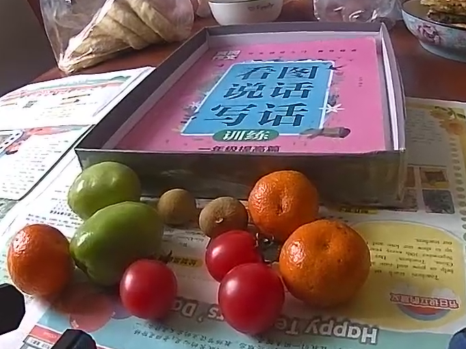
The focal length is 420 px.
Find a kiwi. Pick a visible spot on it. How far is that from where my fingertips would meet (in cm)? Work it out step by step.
Where the fingertips would meet: pixel (278, 326), depth ~ 12.9 cm
Kiwi: pixel (224, 215), depth ~ 23.2 cm
Ahead = object depth - fingertip depth = 23.2 - 12.9 = 10.3 cm
Right of the fingertips ~ -2.9 cm
Down from the fingertips ~ -3.4 cm
Straight-line distance = sqrt(ahead**2 + right**2 + down**2) = sqrt(10.3**2 + (-2.9)**2 + (-3.4)**2) = 11.2 cm
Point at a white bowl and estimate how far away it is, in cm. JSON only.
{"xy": [246, 5], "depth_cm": 53.9}
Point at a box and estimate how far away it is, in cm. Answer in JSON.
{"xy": [243, 103], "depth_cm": 36.6}
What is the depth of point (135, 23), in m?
0.552
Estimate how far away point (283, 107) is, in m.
0.354
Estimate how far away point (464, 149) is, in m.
0.301
